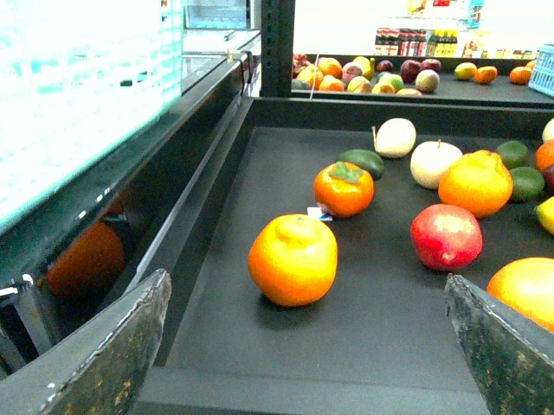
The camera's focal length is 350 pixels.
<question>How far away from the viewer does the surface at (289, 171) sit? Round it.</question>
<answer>about 27 in</answer>
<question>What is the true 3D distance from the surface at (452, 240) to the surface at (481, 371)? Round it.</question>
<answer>about 14 in</answer>
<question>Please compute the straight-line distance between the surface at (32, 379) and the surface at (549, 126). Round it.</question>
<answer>about 38 in</answer>
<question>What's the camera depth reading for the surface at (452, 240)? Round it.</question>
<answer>about 16 in</answer>
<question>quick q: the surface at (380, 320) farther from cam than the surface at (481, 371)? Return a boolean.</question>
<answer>true</answer>
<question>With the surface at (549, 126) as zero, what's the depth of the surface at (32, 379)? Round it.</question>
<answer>about -27 in</answer>
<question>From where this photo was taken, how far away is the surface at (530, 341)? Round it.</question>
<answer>about 3 in</answer>
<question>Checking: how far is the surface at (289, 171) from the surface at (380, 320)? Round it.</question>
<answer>about 15 in</answer>
